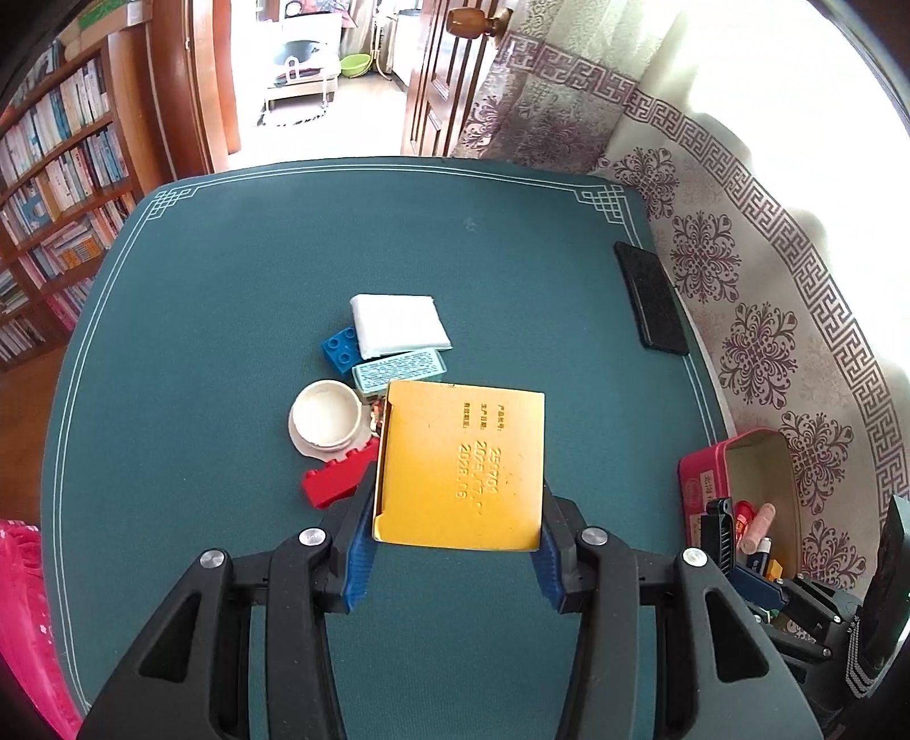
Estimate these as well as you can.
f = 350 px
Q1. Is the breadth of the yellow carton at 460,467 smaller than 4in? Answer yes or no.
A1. Yes.

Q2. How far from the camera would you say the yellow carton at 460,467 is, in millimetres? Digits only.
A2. 92

